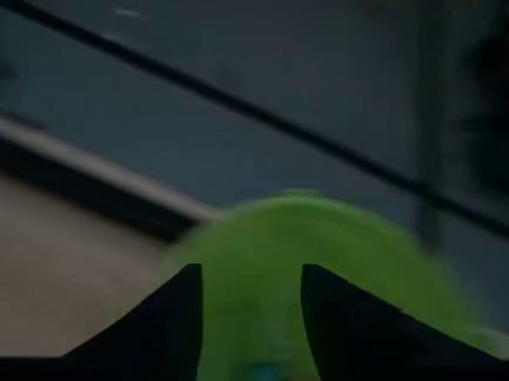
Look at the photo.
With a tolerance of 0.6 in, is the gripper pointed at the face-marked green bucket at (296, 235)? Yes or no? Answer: No
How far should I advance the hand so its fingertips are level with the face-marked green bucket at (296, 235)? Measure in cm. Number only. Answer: 7.1
